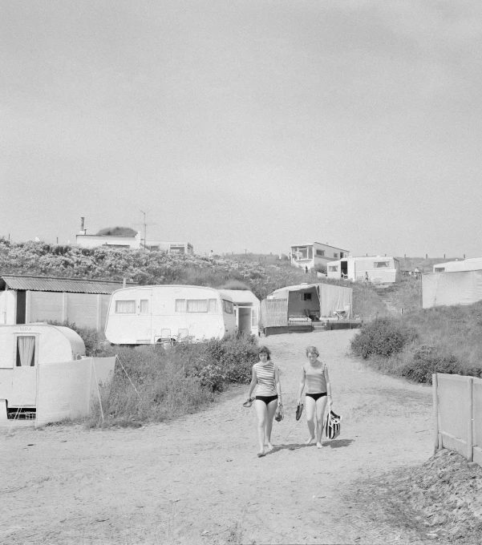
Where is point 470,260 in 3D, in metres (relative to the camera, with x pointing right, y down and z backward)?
(15.10, -0.82, -42.22)

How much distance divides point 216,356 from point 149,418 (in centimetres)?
430

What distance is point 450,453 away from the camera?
22.7ft

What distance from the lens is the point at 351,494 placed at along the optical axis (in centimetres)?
649

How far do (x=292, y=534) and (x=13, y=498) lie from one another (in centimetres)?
372

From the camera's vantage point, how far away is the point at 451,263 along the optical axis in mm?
43438

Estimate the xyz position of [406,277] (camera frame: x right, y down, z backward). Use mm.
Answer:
(13937, 440, -54094)

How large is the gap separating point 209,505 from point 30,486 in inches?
111

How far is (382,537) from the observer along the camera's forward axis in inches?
209

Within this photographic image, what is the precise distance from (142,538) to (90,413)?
302 inches

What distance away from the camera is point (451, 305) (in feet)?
97.0

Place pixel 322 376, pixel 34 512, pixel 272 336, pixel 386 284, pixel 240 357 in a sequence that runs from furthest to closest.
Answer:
pixel 386 284
pixel 272 336
pixel 240 357
pixel 322 376
pixel 34 512

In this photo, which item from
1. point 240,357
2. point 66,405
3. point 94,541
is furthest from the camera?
point 240,357

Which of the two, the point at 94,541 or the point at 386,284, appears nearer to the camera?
the point at 94,541

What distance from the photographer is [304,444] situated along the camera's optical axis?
9.68 meters

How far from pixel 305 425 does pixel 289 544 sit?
7218 mm

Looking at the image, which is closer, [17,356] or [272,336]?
[17,356]

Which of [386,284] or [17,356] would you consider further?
[386,284]

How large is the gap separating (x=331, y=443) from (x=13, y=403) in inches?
285

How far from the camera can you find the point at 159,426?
12.8 m

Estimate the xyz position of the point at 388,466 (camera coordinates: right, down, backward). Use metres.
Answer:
(1.76, 2.31, -7.66)

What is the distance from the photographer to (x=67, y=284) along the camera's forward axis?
89.9 ft

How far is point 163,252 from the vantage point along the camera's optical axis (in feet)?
159
